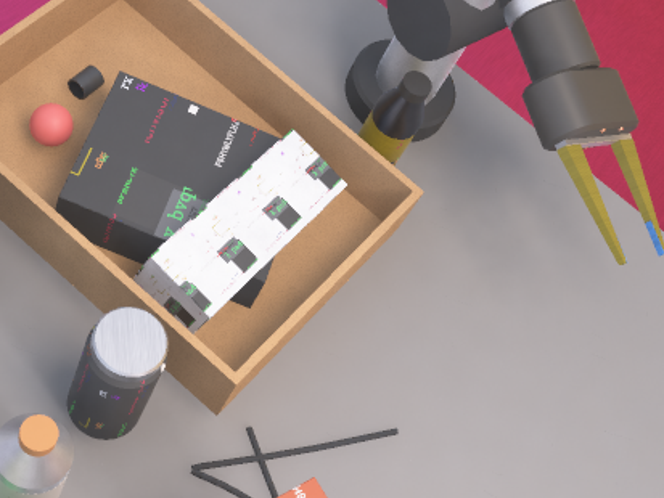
Operator: Kindly provide the distance between the spot at (401,134) and the jar at (118,373). [mm] Roughly is fine.
Robot: 416 mm or so.
Operator: How far off is the jar at (118,373) from whoever took this picture? [mm] Roughly is fine.
Robot: About 987 mm from the camera.
Operator: What's the distance to the spot at (278,342) from the camera position? [mm] Roughly is fine.
Robot: 1137 mm from the camera.
